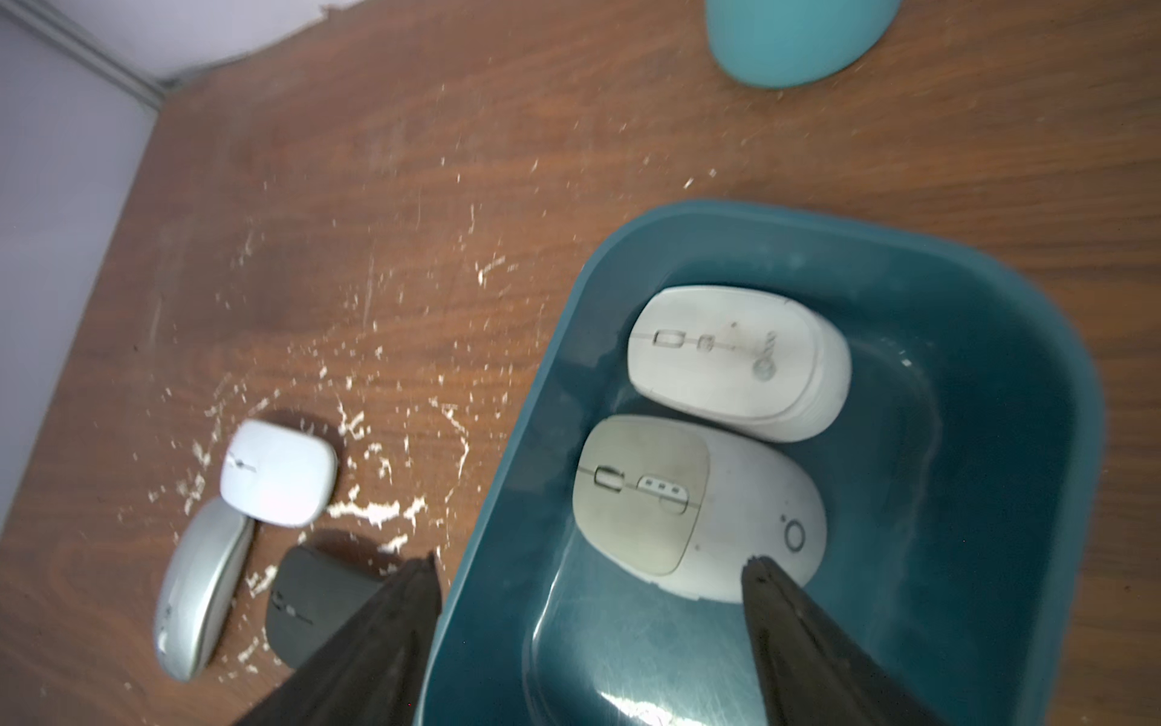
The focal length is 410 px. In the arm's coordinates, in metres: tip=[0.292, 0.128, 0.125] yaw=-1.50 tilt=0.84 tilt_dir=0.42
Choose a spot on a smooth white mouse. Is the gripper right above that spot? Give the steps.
Smooth white mouse: pixel (280, 467)
Where the gripper would land: (652, 550)
Error right in the image: about -0.256 m
Error up in the image: about 0.033 m
Image right, in the arm's axes = (cos(yaw), sin(yaw)) = (cos(-1.50), sin(-1.50)) = (0.071, -0.997)
Image up, in the arm's axes = (-sin(yaw), cos(yaw)) = (0.997, 0.071)
Move = error right * image right + error up * image up = -0.256 * (0.071, -0.997) + 0.033 * (0.997, 0.071) = (0.015, 0.258) m
New position = tip + move = (0.292, 0.128) + (0.015, 0.258) = (0.307, 0.386) m
Length of the move = sqrt(0.015^2 + 0.258^2) = 0.258 m
Lined up (within 0.02 m)? 0.258 >= 0.02, so no
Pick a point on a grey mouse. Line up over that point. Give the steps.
Grey mouse: pixel (207, 561)
Where the gripper would land: (652, 550)
Error right in the image: about -0.312 m
Error up in the image: about -0.024 m
Image right, in the arm's axes = (cos(yaw), sin(yaw)) = (cos(-1.50), sin(-1.50)) = (0.071, -0.997)
Image up, in the arm's axes = (-sin(yaw), cos(yaw)) = (0.997, 0.071)
Move = error right * image right + error up * image up = -0.312 * (0.071, -0.997) + (-0.024) * (0.997, 0.071) = (-0.046, 0.309) m
New position = tip + move = (0.292, 0.128) + (-0.046, 0.309) = (0.246, 0.437) m
Length of the move = sqrt((-0.046)^2 + 0.309^2) = 0.312 m
Lined up to begin with (within 0.02 m)? 0.312 >= 0.02, so no
